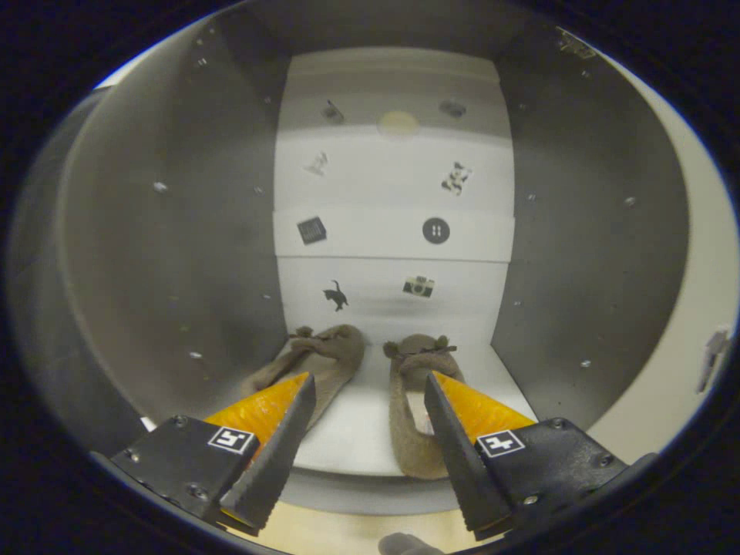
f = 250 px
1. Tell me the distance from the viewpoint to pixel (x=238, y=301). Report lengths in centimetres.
25.3 cm
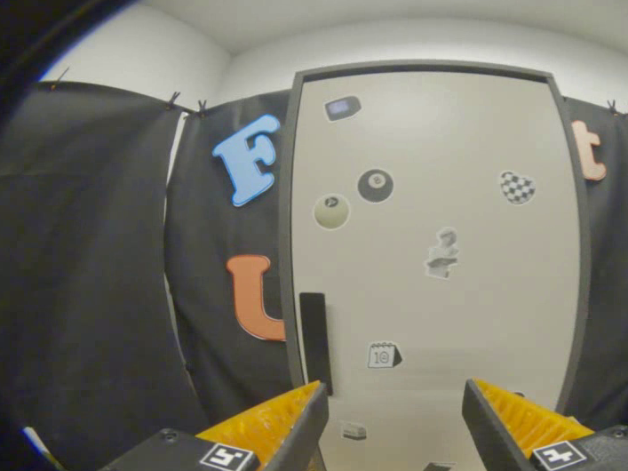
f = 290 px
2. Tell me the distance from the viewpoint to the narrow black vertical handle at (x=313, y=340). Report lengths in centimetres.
36.0 cm
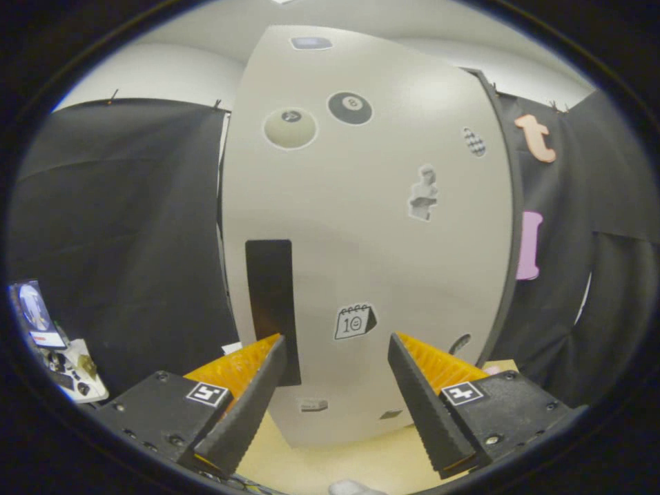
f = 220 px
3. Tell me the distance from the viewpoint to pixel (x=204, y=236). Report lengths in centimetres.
90.2 cm
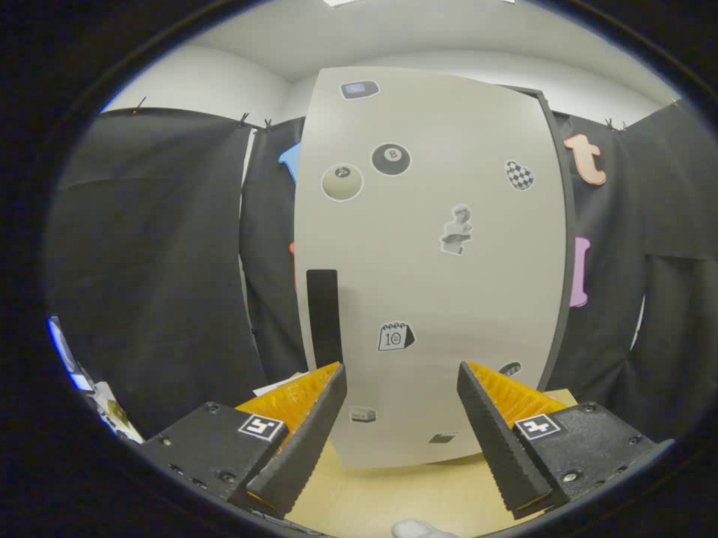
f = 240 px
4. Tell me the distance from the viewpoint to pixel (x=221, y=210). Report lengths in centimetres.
89.8 cm
